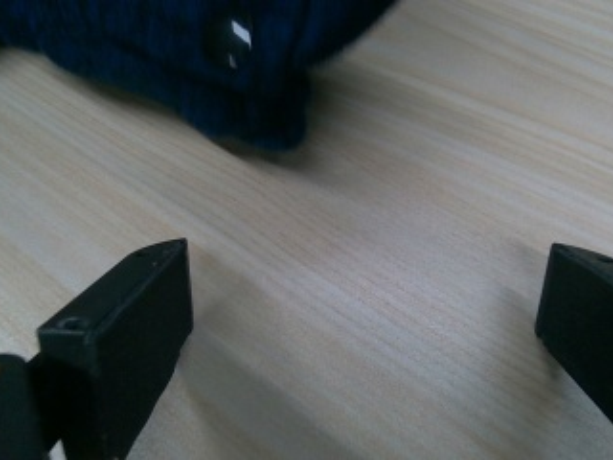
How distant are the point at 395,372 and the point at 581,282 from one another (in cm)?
4.4

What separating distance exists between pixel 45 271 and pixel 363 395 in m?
0.087

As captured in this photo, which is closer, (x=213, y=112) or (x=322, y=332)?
(x=322, y=332)

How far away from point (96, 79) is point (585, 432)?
0.173 meters

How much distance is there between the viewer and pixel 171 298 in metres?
0.077

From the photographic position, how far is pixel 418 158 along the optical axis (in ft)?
0.409

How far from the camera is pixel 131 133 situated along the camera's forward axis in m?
0.133

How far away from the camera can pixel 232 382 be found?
97 millimetres

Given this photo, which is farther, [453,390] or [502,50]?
[502,50]

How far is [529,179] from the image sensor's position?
0.393ft

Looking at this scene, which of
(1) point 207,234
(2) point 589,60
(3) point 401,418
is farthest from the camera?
(2) point 589,60

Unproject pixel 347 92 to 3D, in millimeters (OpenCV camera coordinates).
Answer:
(14, -46, 138)

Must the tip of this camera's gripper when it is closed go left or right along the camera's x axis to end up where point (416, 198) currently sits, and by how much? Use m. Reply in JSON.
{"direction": "right", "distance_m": 0.018}

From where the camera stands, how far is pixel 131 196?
4.78 inches

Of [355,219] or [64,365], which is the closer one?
[64,365]

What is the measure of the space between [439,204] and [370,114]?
3.8cm

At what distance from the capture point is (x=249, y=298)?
106mm

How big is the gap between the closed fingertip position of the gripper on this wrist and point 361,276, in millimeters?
7

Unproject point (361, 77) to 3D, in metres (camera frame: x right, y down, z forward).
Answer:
(0.019, -0.052, 0.142)

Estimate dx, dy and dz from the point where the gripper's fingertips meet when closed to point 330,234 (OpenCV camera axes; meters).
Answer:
(-0.007, -0.005, 0.002)

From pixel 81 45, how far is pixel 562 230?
150 millimetres

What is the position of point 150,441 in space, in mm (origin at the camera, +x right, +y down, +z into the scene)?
(-34, 46, 91)

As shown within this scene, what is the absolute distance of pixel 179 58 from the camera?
0.372 ft

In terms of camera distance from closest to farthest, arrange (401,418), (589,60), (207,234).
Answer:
1. (401,418)
2. (207,234)
3. (589,60)

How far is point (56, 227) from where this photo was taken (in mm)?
118

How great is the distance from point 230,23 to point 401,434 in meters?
0.103

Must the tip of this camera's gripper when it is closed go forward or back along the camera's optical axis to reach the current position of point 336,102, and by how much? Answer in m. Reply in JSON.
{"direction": "forward", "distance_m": 0.025}
